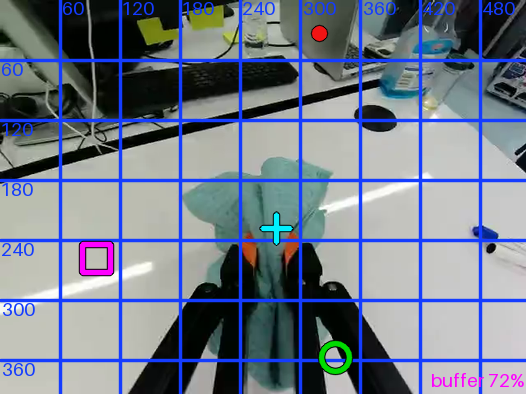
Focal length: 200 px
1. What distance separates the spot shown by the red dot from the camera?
Around 46.3 cm
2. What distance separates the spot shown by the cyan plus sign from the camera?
Around 13.5 cm
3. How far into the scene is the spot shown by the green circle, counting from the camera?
Around 21.5 cm
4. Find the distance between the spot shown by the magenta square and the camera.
Around 27.7 cm
